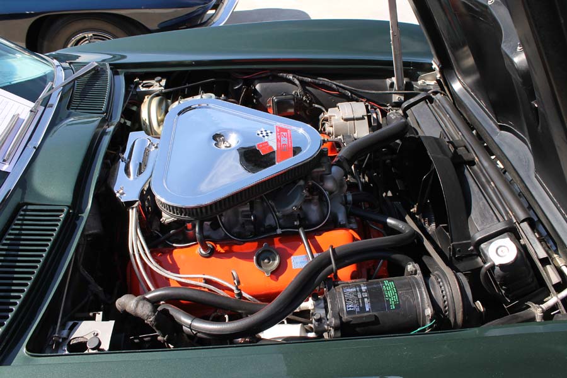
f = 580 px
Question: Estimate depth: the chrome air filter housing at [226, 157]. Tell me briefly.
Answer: Roughly 1.40 metres from the viewpoint.

